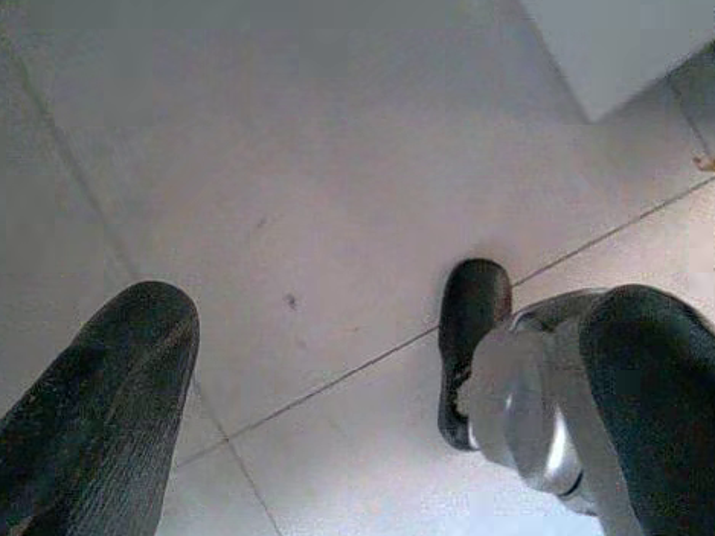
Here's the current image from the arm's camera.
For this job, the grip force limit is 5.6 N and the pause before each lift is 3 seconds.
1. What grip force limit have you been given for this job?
The grip force limit is 5.6 N.
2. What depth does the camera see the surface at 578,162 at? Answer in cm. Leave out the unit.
60.8
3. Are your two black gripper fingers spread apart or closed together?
Spread apart
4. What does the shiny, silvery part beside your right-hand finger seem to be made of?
It seems to be made of metal.
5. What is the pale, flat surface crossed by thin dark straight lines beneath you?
A tiled floor
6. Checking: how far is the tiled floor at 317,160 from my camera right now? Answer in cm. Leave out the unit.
62.7
